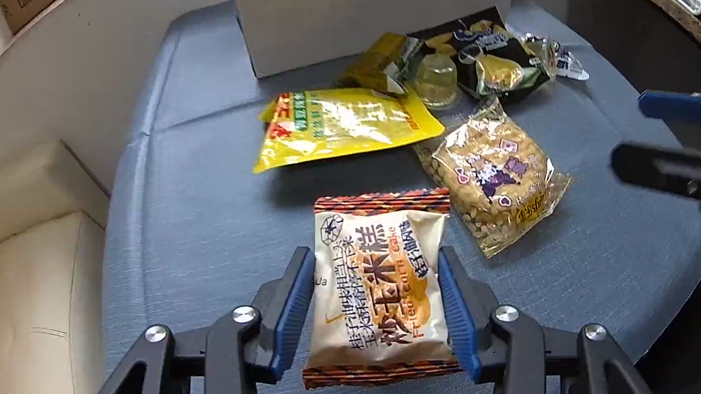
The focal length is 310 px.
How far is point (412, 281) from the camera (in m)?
0.10
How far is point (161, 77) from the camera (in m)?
0.28
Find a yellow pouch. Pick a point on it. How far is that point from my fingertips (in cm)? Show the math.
Where the fingertips would meet: at (375, 255), depth ≈ 13.1 cm
Yellow pouch: at (329, 123), depth ≈ 20.4 cm
Ahead = object depth - fingertip depth = 20.4 - 13.1 = 7.3 cm
Right of the fingertips ≈ -3.1 cm
Down from the fingertips ≈ -6.8 cm
Straight-line distance = √(ahead² + right² + down²) = √(7.3² + (-3.1)² + (-6.8)²) = 10.4 cm
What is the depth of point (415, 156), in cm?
21.5
